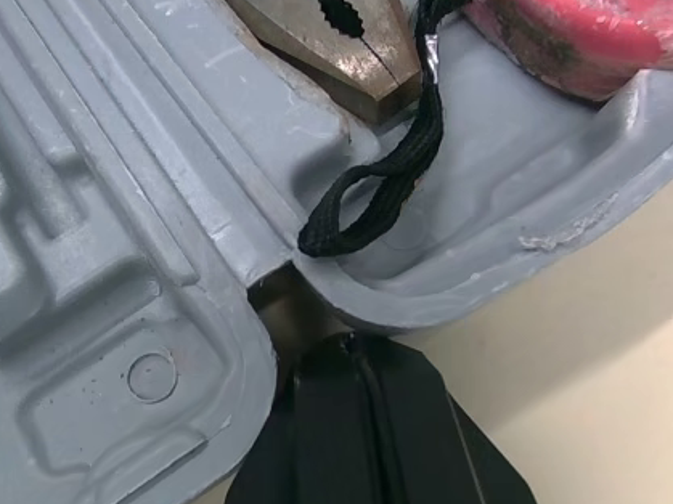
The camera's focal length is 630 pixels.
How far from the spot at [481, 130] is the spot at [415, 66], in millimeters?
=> 16 mm
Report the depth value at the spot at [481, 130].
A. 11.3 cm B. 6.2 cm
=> A
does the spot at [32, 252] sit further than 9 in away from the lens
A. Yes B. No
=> B
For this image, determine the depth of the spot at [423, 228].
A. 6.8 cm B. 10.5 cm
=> B
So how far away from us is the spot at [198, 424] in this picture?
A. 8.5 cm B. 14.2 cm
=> A
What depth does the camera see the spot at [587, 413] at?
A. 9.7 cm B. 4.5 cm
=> A
